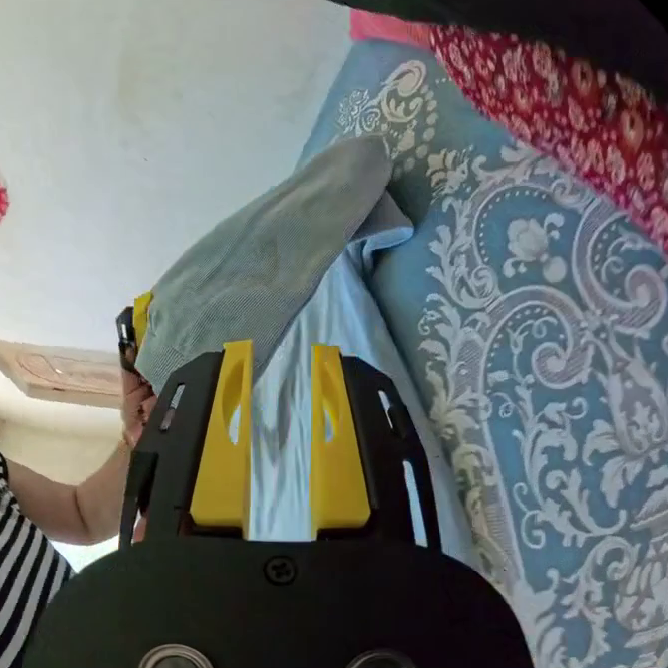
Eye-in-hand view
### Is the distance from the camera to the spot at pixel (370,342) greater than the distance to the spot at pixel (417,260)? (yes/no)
yes

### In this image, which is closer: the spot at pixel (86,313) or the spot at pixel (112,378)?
the spot at pixel (86,313)

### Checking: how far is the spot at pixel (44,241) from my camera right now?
approx. 705 mm

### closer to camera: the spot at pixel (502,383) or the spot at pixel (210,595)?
the spot at pixel (210,595)

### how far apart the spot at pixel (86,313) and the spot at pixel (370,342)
approx. 1494 mm

